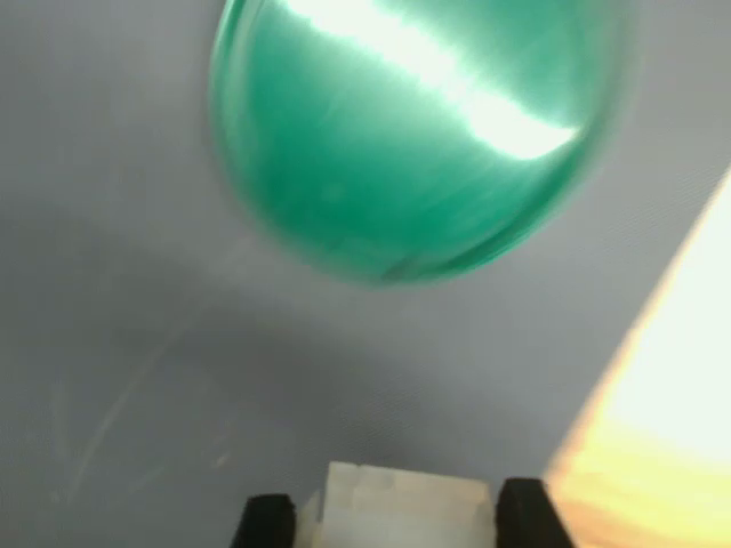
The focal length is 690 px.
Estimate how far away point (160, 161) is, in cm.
17.0
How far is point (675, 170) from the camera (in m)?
0.18
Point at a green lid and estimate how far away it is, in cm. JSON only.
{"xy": [412, 137], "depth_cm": 16.9}
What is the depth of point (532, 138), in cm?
17.1
